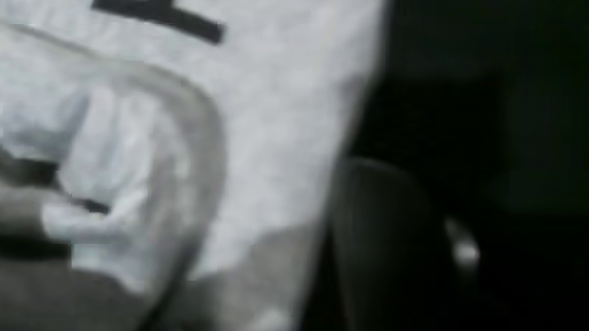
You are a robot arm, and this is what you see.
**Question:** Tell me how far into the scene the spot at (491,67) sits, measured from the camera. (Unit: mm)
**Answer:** 227 millimeters.

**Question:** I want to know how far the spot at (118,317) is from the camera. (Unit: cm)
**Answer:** 19 centimeters.

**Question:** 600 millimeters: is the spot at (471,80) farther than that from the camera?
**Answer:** No.

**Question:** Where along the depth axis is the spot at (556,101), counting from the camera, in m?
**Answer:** 0.23 meters.

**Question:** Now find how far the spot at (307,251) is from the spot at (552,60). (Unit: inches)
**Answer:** 4 inches.

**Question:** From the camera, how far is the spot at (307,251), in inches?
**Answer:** 8 inches.

